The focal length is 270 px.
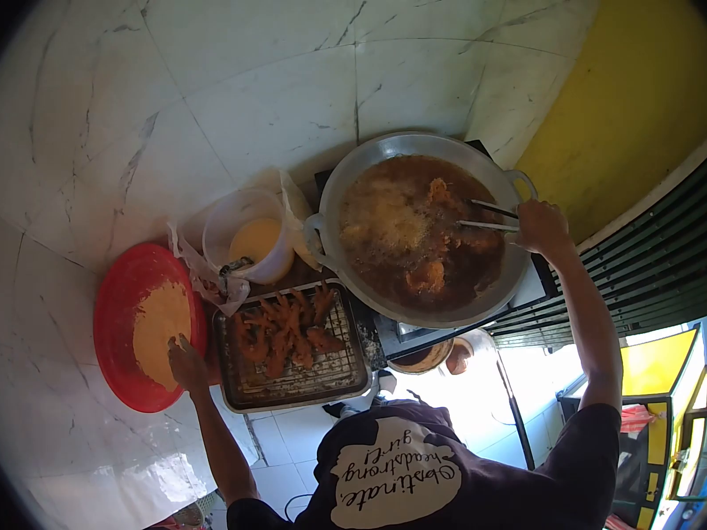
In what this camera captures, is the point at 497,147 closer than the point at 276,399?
No

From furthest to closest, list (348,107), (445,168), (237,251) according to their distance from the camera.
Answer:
1. (237,251)
2. (445,168)
3. (348,107)

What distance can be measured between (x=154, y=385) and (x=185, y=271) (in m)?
0.382

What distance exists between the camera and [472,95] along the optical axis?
0.504 metres

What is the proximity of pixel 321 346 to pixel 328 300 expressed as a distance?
0.114 meters

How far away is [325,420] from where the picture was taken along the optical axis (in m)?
1.178

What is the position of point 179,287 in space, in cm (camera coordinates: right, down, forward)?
(-51.9, 6.8, 68.7)

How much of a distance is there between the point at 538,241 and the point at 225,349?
73.4 cm

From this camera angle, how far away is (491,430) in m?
1.093

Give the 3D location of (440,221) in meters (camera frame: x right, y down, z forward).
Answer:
(0.175, -0.088, 0.527)

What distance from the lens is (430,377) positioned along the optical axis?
1.225m

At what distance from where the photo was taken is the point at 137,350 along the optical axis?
2.006 ft

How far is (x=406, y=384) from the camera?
4.027ft

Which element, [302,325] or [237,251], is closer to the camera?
[302,325]

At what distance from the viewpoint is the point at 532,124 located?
2.143 ft

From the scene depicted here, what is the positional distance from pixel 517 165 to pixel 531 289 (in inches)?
21.34

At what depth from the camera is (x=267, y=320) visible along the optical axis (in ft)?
2.070

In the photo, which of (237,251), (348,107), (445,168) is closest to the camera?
(348,107)

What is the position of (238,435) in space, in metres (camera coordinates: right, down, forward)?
(-0.557, 0.812, 1.023)

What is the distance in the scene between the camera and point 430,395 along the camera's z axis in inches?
48.01

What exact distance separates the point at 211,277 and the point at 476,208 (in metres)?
0.628

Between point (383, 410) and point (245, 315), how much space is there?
1.327ft
